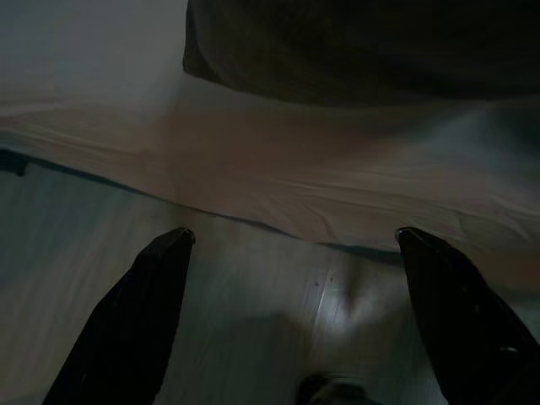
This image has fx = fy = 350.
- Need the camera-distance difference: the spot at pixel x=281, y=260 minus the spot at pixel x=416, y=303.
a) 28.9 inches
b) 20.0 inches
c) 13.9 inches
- b)
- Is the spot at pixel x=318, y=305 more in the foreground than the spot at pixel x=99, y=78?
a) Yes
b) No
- b)
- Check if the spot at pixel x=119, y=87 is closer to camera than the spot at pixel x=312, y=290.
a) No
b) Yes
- b)
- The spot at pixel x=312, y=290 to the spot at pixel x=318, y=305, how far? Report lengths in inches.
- 1.1 inches
